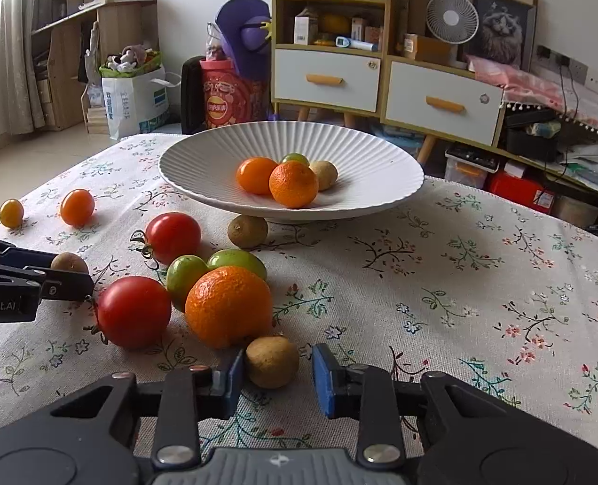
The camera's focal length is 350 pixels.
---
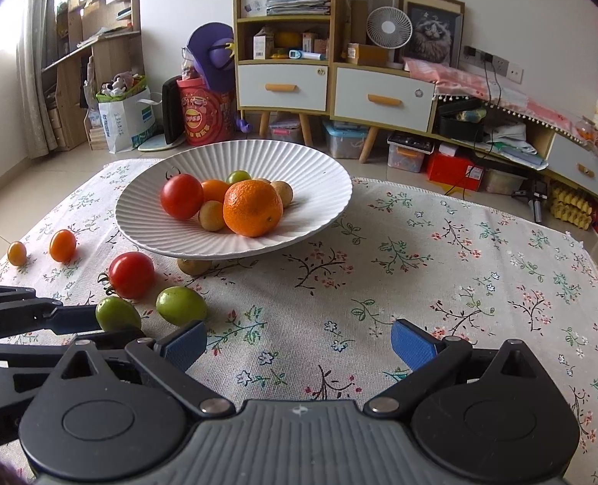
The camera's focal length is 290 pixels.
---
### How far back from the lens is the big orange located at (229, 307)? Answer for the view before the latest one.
142 mm

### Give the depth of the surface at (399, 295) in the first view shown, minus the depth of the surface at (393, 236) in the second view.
-46 mm

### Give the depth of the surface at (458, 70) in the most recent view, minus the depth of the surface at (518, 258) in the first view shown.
552 mm

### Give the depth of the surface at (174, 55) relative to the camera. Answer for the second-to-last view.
1425 mm

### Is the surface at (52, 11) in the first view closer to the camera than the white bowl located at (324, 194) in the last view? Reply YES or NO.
NO

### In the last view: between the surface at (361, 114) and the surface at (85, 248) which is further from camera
the surface at (361, 114)

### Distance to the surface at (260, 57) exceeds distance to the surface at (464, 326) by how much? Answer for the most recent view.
740 mm

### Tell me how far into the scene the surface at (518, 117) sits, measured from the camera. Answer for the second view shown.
768 mm

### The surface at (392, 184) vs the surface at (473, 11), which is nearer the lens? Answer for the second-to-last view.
the surface at (392, 184)

